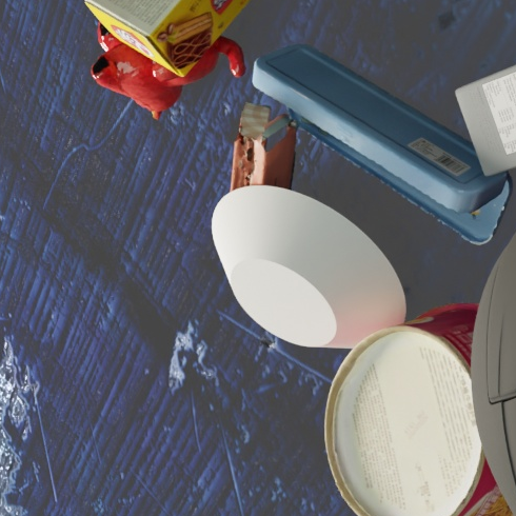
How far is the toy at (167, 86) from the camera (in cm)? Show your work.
Edges: (95, 60), (244, 74)
Actual span ≈ 12.9 cm
Span in pixels = √((244 - 95)² + (74 - 60)²) = 150 px
Focal length ≈ 970 px
Depth = focal length · actual span / span in pixels = 970 · 12.9 / 150 = 83.4 cm
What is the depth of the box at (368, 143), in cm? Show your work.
Edges: (264, 54), (502, 215)
Actual span ≈ 20.9 cm
Span in pixels = √((502 - 264)² + (215 - 54)²) = 287 px
Depth = focal length · actual span / span in pixels = 970 · 20.9 / 287 = 70.6 cm
